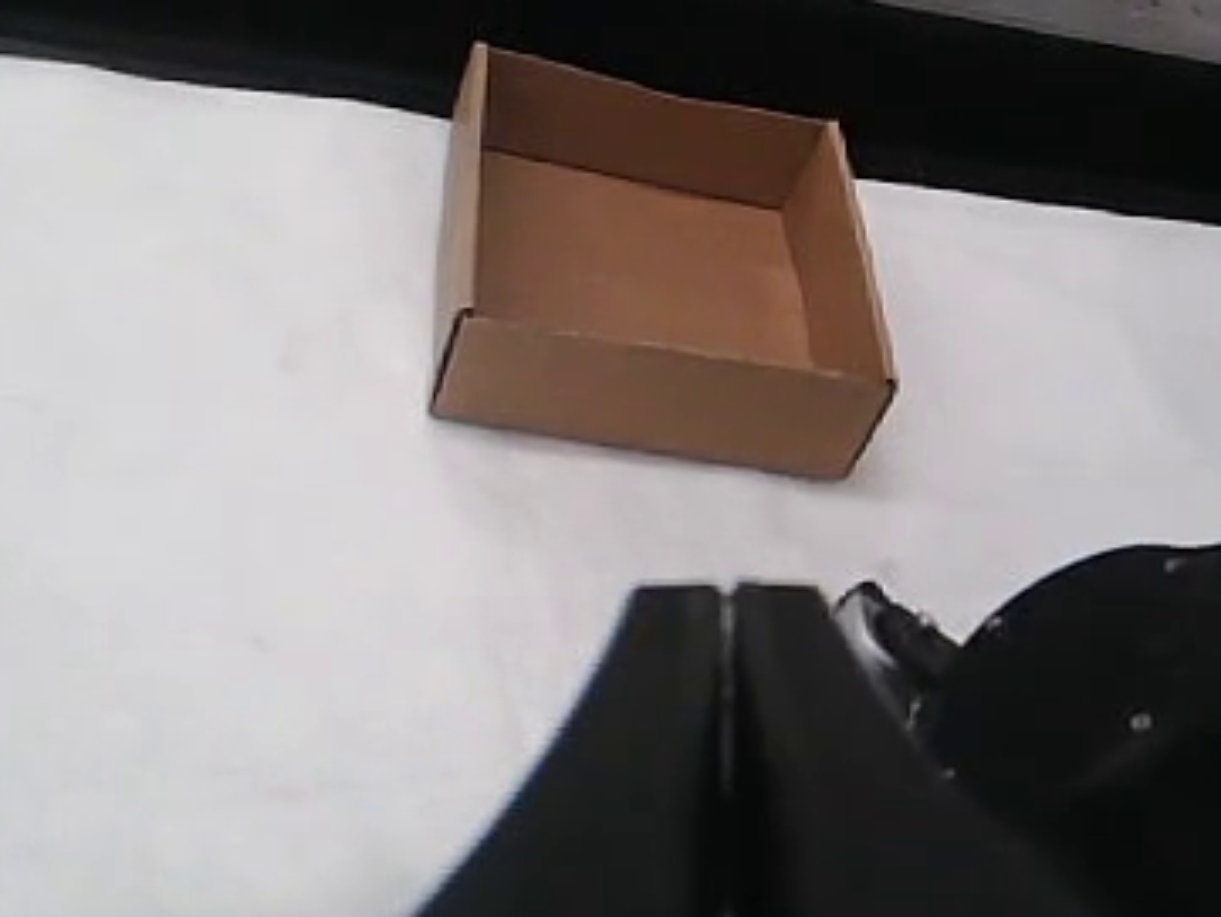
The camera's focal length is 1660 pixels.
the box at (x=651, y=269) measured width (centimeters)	15.9
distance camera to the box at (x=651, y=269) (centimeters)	64.7
